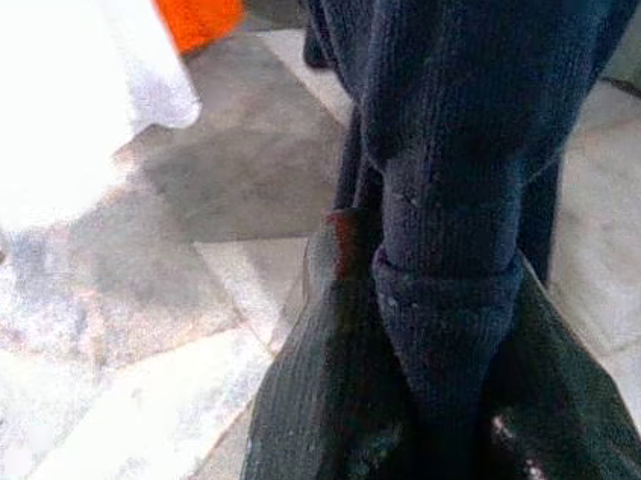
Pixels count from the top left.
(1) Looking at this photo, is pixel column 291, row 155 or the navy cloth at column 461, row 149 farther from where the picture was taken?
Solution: Pixel column 291, row 155.
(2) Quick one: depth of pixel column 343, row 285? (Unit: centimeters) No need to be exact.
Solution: 7 cm.
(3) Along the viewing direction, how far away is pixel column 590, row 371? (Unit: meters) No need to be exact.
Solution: 0.06 m.
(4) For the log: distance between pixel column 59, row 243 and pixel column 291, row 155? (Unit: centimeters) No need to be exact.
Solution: 36 cm.
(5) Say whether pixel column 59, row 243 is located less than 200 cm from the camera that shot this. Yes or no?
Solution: Yes.
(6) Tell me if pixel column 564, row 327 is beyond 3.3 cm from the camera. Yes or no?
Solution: Yes.
